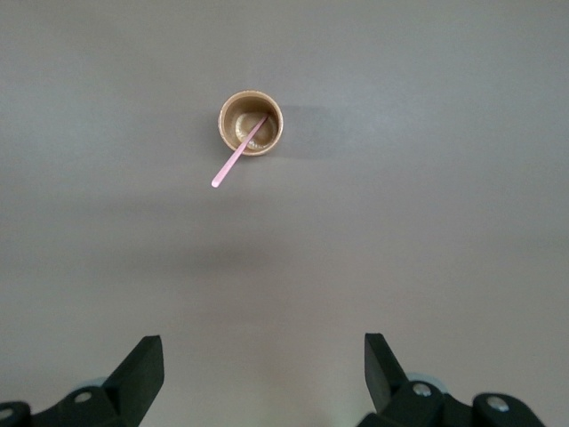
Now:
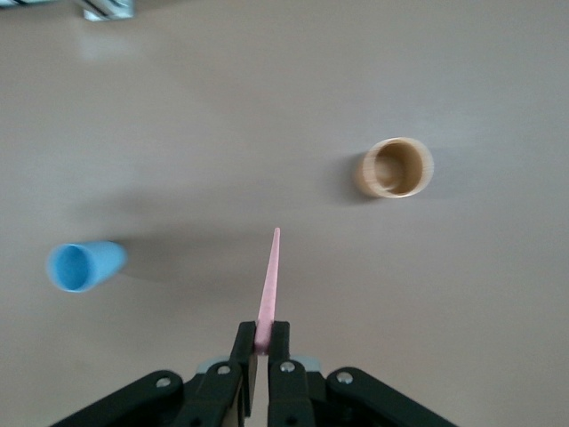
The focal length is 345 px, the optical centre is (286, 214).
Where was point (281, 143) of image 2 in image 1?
[151, 93]
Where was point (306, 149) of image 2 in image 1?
[178, 100]
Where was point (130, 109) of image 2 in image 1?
out of view
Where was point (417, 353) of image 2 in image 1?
[291, 311]
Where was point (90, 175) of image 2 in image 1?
out of view
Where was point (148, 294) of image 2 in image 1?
[14, 252]
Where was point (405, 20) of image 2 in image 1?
out of view
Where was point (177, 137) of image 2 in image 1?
[36, 80]
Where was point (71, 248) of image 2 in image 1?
out of view
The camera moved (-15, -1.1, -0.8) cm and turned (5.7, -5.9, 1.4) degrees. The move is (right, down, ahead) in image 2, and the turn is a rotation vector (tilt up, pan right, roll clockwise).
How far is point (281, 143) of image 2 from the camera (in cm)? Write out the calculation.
Match in image 1: (151, 93)
Lens distortion: small
With the camera's turn undone = (151, 93) rotated by (-5.7, 5.9, -1.4) degrees = (191, 136)
Shift in x = 191 − 281 = -90 px
Pixels from centre = 191 − 286 = -95 px
Depth = (focal length × move right − pixels from centre × move ahead) ÷ shift = (345 × (-15) − (-95) × (-0.8)) ÷ (-90) = (-5175 − 76) ÷ (-90) = -5251 ÷ (-90) = 58.3 cm
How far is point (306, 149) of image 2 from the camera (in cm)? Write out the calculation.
Match in image 1: (178, 100)
Lens distortion: small
With the camera's turn undone = (178, 100) rotated by (-5.7, 5.9, -1.4) degrees = (216, 142)
Shift in x = 216 − 306 = -90 px
Pixels from centre = 216 − 286 = -70 px
Depth = (focal length × move right − pixels from centre × move ahead) ÷ shift = (345 × (-15) − (-70) × (-0.8)) ÷ (-90) = (-5175 − 56) ÷ (-90) = -5231 ÷ (-90) = 58.1 cm
